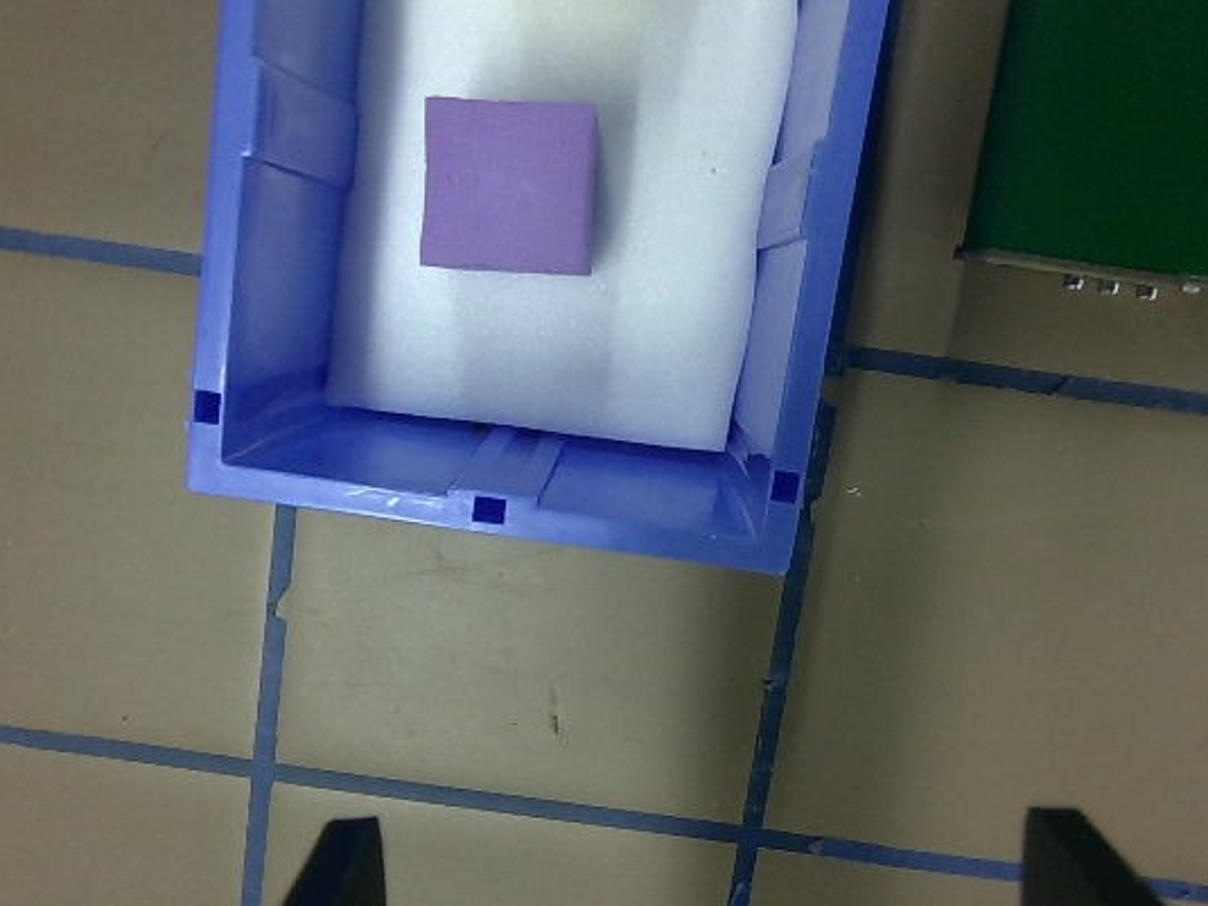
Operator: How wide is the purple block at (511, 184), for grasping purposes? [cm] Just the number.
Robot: 6.0
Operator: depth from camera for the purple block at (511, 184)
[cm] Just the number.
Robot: 36.8
